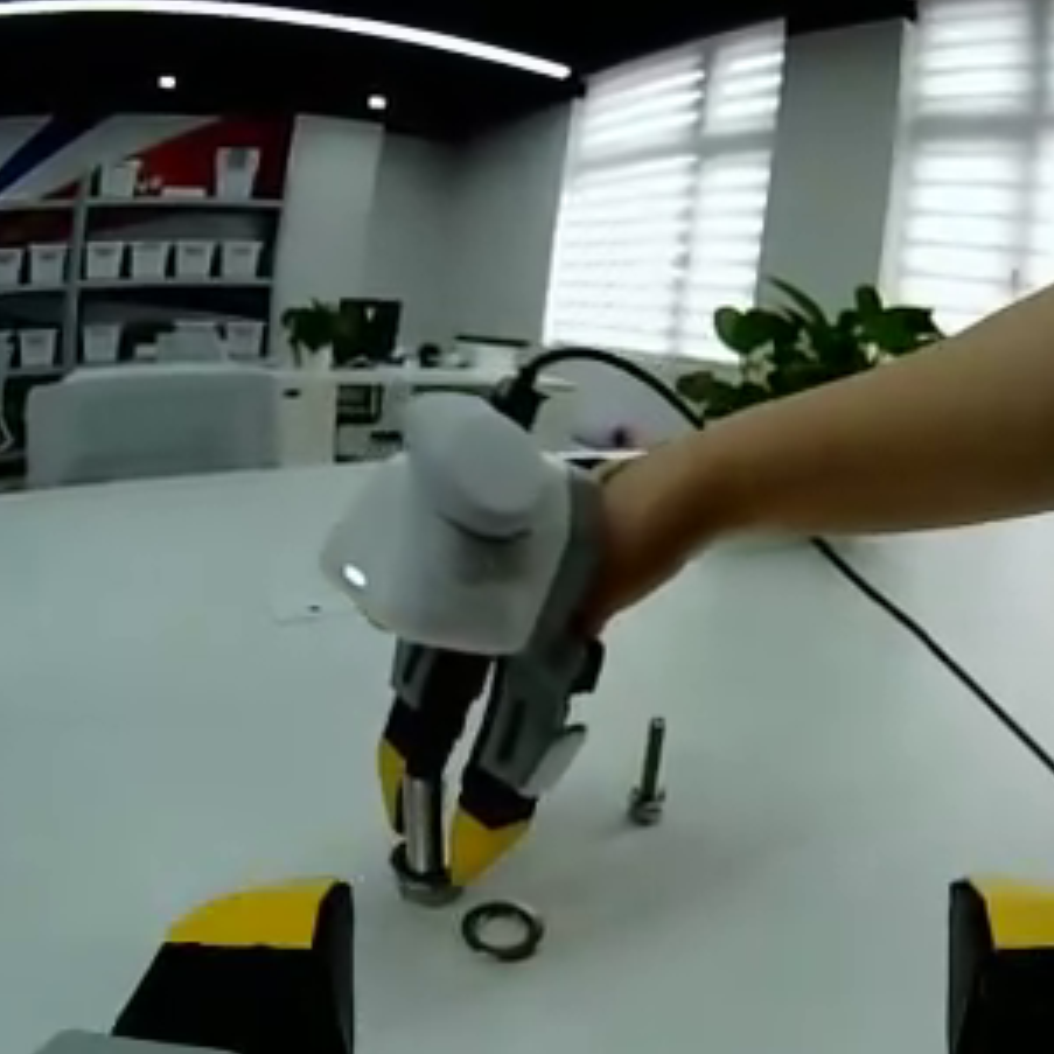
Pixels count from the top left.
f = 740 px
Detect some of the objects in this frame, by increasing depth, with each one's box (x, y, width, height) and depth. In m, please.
- green potted plant: [676, 277, 266, 143]; 1.027 m
- green potted plant: [280, 301, 60, 63]; 3.382 m
- black monitor: [336, 298, 67, 66]; 3.787 m
- white storage bin: [217, 147, 42, 53]; 4.294 m

